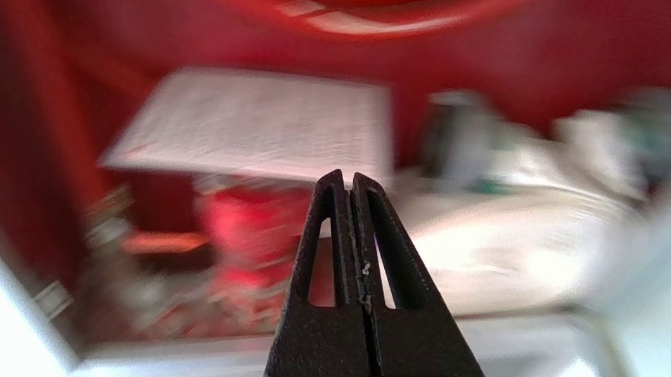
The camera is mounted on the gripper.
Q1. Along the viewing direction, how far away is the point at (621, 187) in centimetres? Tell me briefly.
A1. Close to 43 cm.

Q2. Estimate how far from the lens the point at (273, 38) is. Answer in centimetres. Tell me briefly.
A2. Estimated at 37 cm.

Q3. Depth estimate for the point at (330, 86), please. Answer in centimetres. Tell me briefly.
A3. Close to 36 cm.

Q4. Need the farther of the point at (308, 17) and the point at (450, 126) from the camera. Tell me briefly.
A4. Farther: the point at (450, 126)

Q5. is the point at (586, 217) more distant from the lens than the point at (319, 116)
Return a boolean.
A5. true

